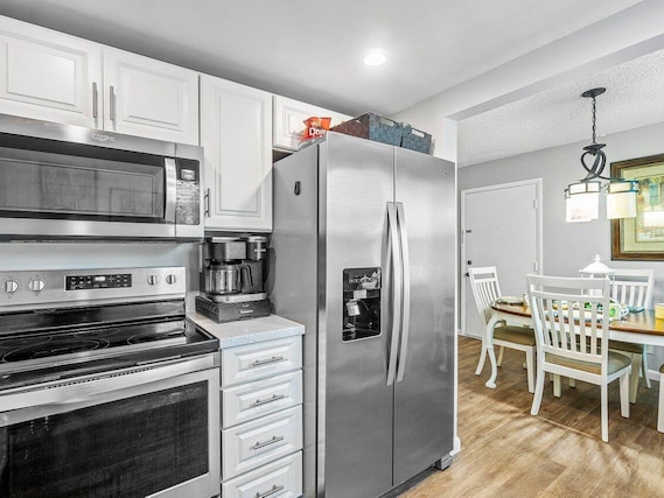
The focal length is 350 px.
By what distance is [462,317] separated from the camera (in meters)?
5.04

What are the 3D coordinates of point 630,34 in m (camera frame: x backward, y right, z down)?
(-1.48, 1.22, -0.88)

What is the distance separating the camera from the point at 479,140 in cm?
380

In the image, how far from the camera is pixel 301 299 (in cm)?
174

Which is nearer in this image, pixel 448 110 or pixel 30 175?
pixel 30 175

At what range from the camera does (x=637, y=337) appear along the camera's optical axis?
2.41 metres

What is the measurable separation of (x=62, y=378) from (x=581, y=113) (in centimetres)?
394

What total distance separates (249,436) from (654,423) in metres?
2.90

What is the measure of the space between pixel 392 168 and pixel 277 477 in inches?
62.0

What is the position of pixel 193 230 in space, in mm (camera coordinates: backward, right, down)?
(-1703, -676, -91)

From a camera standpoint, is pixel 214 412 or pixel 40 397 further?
pixel 214 412

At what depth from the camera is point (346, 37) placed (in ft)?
5.52

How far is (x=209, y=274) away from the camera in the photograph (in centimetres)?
194

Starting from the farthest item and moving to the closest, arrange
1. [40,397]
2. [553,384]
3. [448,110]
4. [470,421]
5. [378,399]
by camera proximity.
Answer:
[553,384]
[470,421]
[448,110]
[378,399]
[40,397]

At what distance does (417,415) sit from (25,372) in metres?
1.74

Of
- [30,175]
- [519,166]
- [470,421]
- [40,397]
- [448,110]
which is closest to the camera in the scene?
[40,397]

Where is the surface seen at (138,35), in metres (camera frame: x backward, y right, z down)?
(-1.67, -0.92, -1.02)

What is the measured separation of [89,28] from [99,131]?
1.79 ft

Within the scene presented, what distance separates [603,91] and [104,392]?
351cm

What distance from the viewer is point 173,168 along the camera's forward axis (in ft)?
5.40

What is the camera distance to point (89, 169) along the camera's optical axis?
1.48 meters

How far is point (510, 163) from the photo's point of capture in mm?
4528

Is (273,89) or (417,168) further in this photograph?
(273,89)
